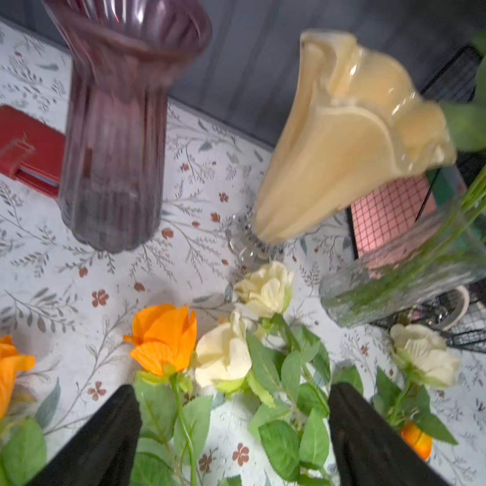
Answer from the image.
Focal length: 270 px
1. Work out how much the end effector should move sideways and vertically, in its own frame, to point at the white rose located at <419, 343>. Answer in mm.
right: 246 mm and down: 182 mm
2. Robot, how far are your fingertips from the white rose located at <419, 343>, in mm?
365 mm
